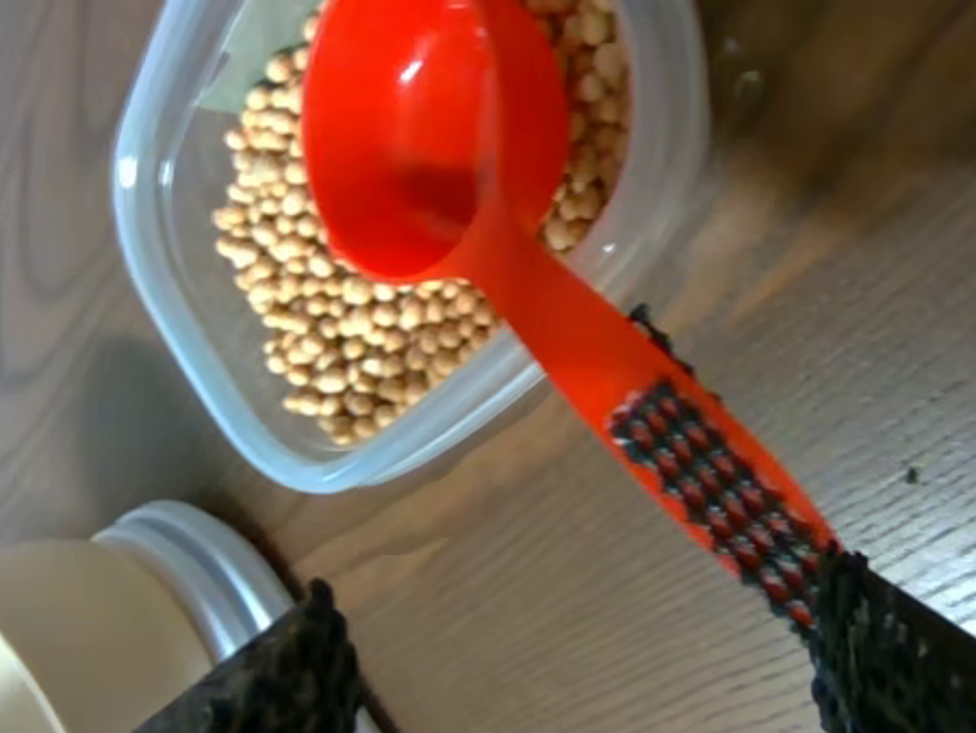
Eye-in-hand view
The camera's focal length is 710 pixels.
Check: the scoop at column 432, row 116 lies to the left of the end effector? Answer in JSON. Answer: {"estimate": true}
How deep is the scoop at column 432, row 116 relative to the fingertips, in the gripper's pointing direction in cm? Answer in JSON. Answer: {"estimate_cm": 10.1}
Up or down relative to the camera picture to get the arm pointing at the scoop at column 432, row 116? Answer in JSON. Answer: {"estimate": "up"}
